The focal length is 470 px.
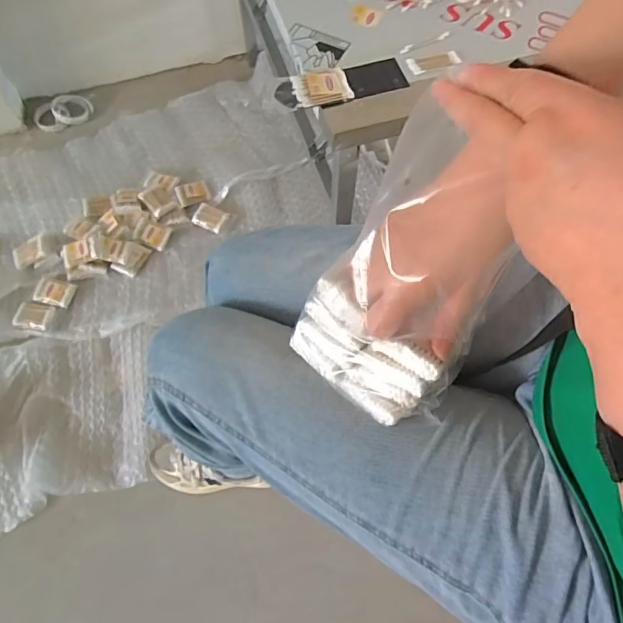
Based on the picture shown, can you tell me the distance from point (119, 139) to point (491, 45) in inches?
34.36

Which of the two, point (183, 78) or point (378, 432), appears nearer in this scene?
point (378, 432)

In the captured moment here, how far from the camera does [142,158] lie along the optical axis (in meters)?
1.143

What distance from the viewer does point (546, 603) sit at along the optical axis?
0.966ft

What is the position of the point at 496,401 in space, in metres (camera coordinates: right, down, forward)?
(0.149, 0.073, 0.377)

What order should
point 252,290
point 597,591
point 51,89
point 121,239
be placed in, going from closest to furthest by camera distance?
1. point 597,591
2. point 252,290
3. point 121,239
4. point 51,89

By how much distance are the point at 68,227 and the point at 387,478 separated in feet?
3.183

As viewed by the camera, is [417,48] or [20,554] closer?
[417,48]

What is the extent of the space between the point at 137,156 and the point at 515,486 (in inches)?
43.77

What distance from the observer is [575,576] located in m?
0.290

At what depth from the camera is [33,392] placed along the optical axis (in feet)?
3.007

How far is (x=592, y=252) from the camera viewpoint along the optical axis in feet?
0.599

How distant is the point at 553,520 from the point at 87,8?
1317mm

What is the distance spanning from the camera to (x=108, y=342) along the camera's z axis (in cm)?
96.6

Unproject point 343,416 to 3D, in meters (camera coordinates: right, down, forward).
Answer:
(0.024, 0.080, 0.360)

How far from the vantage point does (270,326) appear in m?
0.441

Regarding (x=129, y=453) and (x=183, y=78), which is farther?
(x=183, y=78)

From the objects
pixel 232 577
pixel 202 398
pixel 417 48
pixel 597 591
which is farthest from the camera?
pixel 232 577

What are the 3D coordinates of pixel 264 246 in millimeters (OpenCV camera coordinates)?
(-46, -64, 466)

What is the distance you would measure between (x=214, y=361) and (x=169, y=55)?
3.762ft

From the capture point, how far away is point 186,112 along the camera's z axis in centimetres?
120.8

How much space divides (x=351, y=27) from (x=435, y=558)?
2.277 feet

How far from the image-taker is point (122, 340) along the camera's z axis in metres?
0.965
